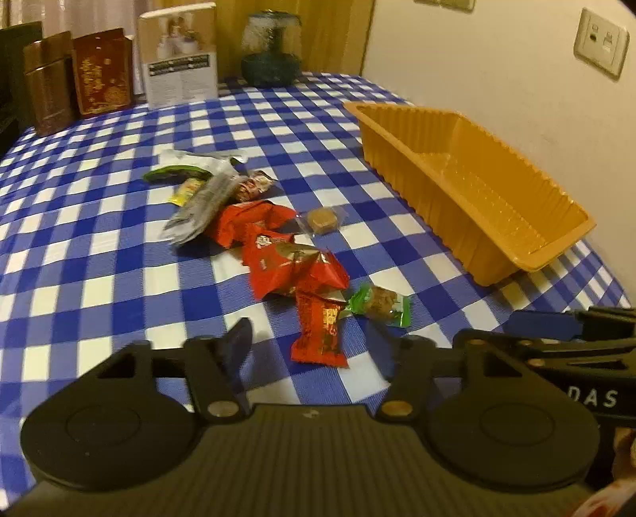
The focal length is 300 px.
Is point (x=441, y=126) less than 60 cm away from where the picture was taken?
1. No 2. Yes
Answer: 2
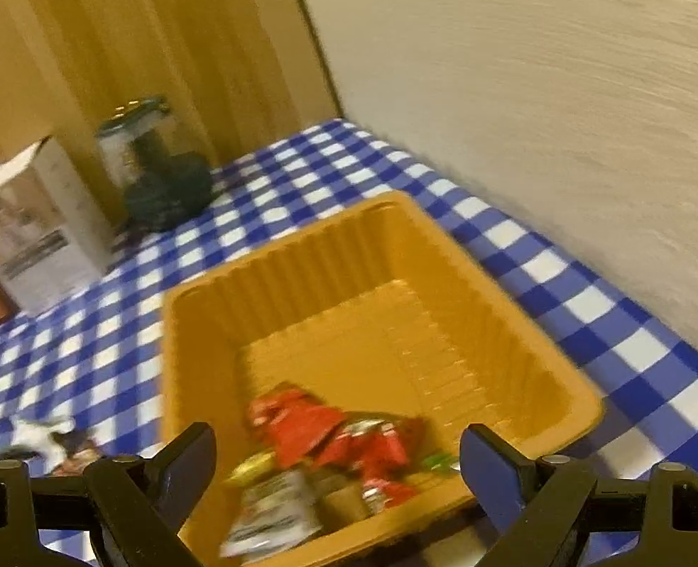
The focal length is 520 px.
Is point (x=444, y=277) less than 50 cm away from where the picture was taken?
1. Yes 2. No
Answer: 1
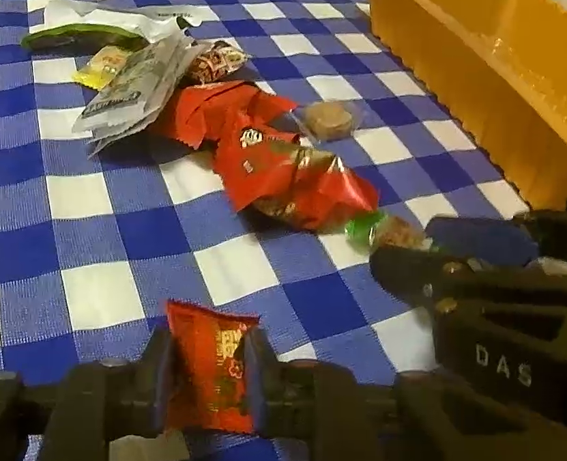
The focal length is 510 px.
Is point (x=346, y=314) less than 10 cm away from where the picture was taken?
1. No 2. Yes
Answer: 1
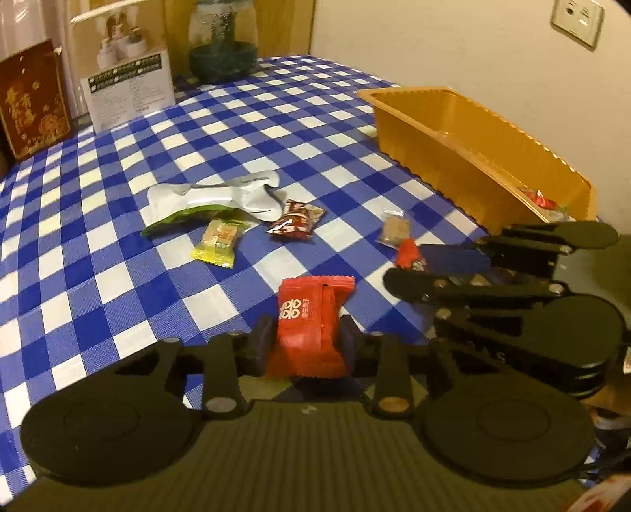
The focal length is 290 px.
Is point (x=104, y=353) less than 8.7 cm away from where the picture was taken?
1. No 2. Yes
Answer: 1
